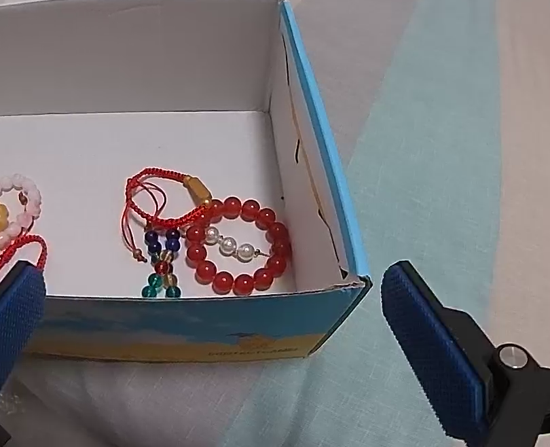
the depth at the open cardboard box at (x=98, y=49)?
A. 0.296 metres B. 0.176 metres
A
is the bed at (x=512, y=117) nearer to camera compared to the point at (x=151, y=346)
A. No B. Yes
A
Depth to the point at (x=430, y=242), please.
A. 0.320 metres B. 0.166 metres
A
Could you estimate how far the point at (x=328, y=278) is from the camera?
A. 0.120 metres B. 0.069 metres C. 0.210 metres D. 0.369 metres
C
depth from camera for the point at (x=134, y=177)
A. 0.312 metres B. 0.566 metres
A
Would the point at (x=405, y=129) be farther from the viewpoint than the point at (x=3, y=177)?
A. Yes B. No
A
Tell me how far it is between the open cardboard box at (x=98, y=49) and the bed at (x=512, y=117).
A. 0.910 metres B. 0.225 metres C. 0.452 metres
C
